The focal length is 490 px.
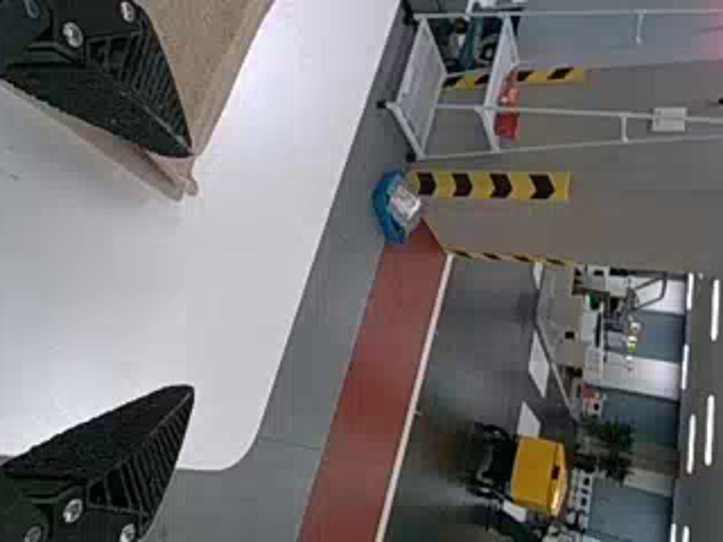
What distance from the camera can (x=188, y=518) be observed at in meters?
1.456

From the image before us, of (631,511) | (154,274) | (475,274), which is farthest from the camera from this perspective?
(631,511)

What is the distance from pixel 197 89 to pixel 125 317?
16.6 centimetres

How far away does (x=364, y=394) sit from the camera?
2.364 metres

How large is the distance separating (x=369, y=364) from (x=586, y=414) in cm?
1259.6

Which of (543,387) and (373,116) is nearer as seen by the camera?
(373,116)

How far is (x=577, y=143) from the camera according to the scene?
84.07 inches

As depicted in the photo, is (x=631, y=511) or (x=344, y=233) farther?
(x=631, y=511)

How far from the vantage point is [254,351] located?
437 mm

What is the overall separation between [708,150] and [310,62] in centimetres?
202.3

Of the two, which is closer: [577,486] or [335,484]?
[335,484]

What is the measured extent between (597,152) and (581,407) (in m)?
12.056

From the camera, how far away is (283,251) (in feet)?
1.511

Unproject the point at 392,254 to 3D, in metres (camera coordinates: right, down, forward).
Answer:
(0.156, -0.085, 2.471)

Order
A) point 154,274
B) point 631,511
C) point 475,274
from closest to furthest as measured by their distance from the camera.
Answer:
point 154,274 < point 475,274 < point 631,511

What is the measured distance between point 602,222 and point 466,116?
84.4 centimetres

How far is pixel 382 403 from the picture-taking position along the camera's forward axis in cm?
256.9

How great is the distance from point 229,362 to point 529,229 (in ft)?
7.633

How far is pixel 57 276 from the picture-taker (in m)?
0.287

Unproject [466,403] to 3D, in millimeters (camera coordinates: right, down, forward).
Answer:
(863, 1083, 3986)

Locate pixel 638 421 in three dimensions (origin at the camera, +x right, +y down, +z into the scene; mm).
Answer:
(7324, 3978, 12599)

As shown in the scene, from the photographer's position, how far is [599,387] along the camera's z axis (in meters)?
12.567

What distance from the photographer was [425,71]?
7.840ft
